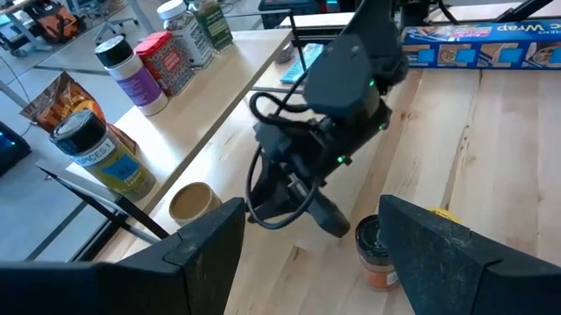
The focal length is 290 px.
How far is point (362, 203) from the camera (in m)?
0.41
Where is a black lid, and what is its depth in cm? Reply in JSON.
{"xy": [79, 132], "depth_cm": 25.5}
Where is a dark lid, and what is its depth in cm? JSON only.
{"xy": [372, 252], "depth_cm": 26.2}
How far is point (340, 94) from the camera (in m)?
0.25
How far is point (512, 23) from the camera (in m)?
0.49
